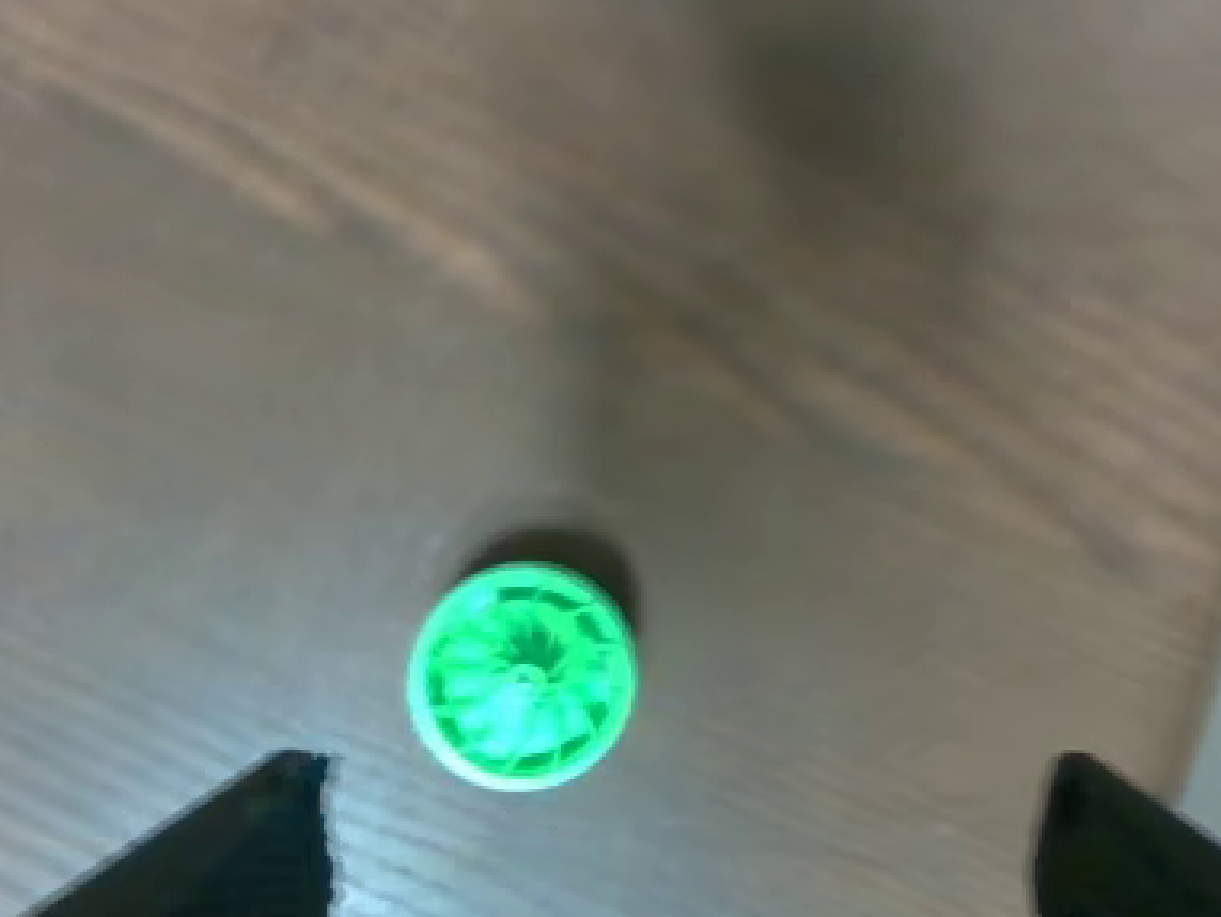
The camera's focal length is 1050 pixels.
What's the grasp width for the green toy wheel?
52 mm
